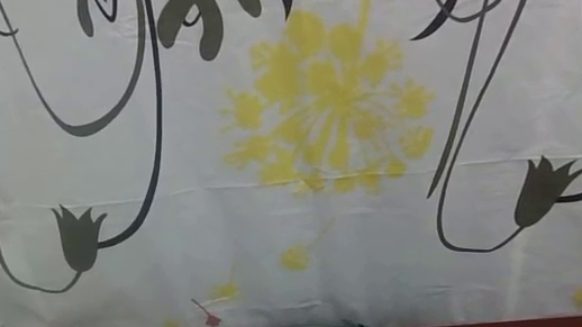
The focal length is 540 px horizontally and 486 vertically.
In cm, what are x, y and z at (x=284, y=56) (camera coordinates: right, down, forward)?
(-0.9, -12.7, 60.6)

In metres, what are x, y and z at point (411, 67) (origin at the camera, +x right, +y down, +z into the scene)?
(0.128, -0.113, 0.609)

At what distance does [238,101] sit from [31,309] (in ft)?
1.463

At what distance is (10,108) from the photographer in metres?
0.607

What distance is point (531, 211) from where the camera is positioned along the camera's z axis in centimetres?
70.7

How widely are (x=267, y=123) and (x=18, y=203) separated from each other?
33.6 cm

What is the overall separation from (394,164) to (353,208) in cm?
8.1

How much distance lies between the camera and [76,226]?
2.155ft

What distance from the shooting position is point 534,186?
27.28 inches

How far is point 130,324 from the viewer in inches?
29.56

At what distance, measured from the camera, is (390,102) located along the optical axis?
0.618 meters

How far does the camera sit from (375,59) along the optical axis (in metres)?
0.597

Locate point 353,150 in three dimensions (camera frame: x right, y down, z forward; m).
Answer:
(0.073, -0.016, 0.653)

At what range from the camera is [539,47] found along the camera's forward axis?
0.618 m

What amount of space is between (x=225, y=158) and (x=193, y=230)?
0.123 meters

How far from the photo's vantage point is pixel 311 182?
2.194 feet

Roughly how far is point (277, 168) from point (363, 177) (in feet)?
0.352
